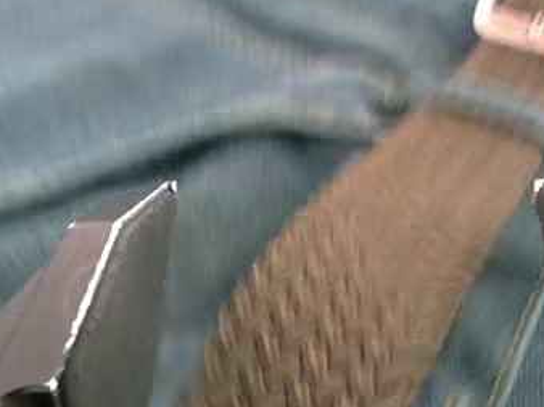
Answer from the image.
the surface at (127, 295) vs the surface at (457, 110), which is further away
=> The surface at (457, 110).
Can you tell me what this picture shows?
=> A slightly blurry close-up shows a brown woven strap lying across blue denim fabric, with a dark metallic gripper jaw at the lower left.
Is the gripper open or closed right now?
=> It looks open, with a jaw at the left and just a sliver of what seems to be the other at the right edge.
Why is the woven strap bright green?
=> The woven strap is actually brown, not green.
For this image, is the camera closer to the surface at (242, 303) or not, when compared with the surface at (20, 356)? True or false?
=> False.
